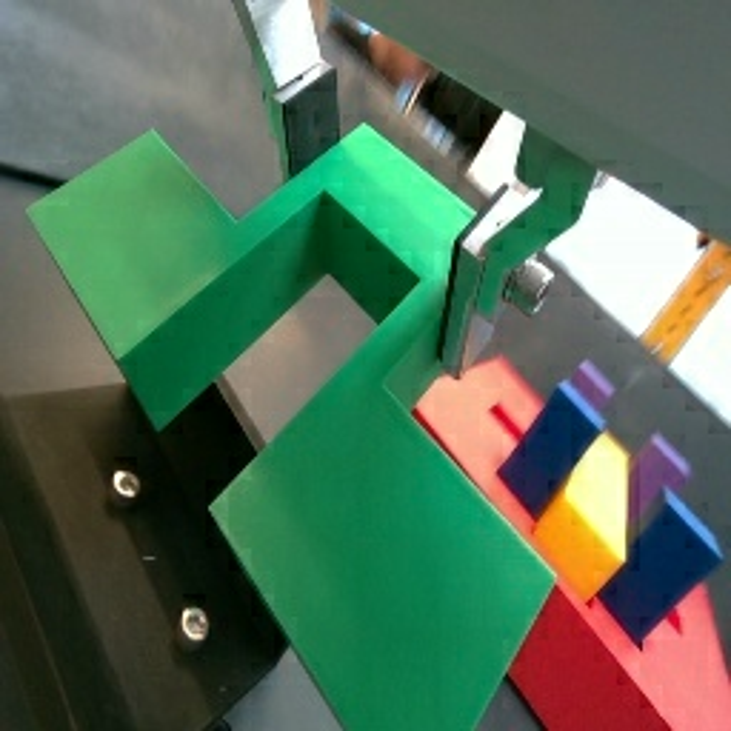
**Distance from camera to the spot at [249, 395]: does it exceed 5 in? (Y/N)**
Y

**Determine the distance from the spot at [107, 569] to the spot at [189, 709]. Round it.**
2 in

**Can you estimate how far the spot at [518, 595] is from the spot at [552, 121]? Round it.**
3 in

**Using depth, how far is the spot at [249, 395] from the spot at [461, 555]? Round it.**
8 in

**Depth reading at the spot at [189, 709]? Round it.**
6 in

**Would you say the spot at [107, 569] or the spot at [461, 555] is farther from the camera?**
The spot at [107, 569]

